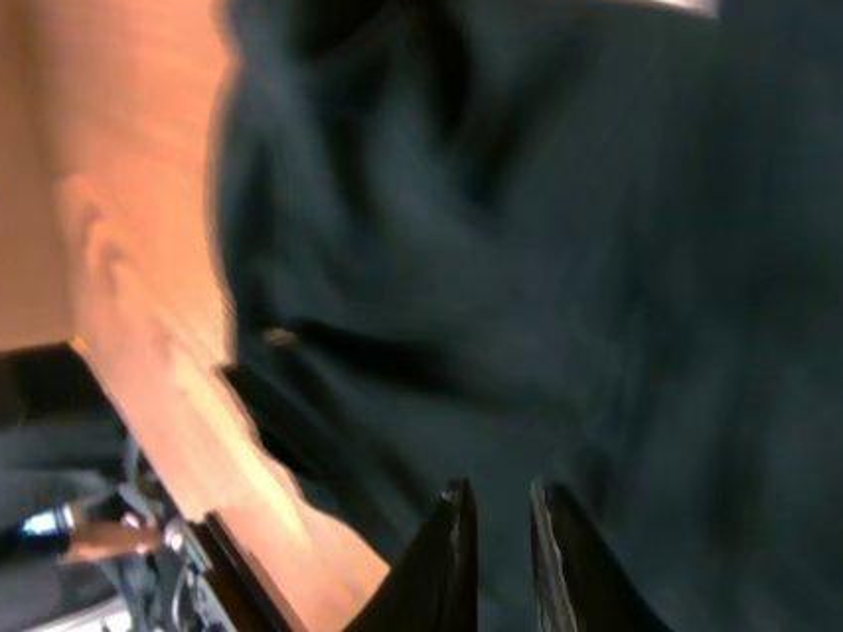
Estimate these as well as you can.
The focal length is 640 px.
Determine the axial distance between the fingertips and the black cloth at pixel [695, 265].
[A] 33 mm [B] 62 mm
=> [B]
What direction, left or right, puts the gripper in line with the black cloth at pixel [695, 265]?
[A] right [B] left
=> [A]
